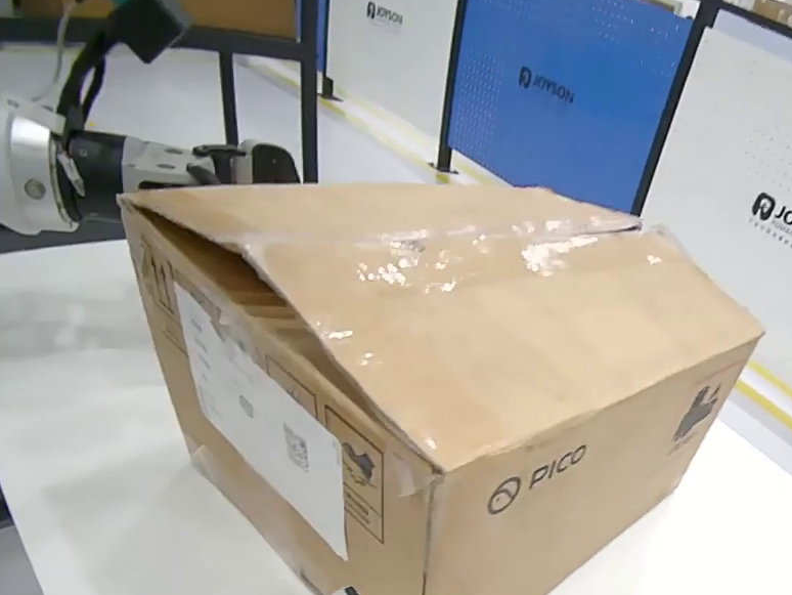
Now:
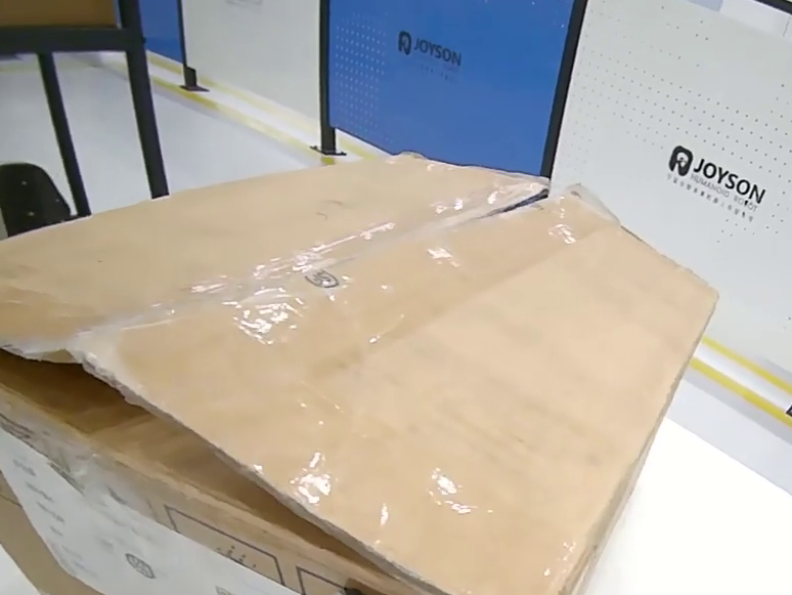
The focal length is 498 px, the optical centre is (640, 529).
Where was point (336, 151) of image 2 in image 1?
[450, 169]
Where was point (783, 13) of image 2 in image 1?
out of view
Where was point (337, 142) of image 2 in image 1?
[451, 162]
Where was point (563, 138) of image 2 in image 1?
[656, 178]
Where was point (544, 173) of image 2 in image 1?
[636, 211]
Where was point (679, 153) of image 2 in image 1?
[763, 199]
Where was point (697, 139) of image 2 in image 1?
[781, 188]
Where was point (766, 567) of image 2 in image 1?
[779, 533]
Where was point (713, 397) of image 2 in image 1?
[766, 428]
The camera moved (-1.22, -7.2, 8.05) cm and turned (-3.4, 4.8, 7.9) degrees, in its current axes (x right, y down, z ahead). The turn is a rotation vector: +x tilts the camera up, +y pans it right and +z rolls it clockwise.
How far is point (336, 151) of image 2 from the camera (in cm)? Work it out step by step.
In image 1: (450, 169)
Lens distortion: too large to triangulate
Depth ≈ 247.0 cm
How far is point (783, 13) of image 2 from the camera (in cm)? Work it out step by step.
In image 1: out of view, so can't triangulate
Depth ≈ 151.8 cm
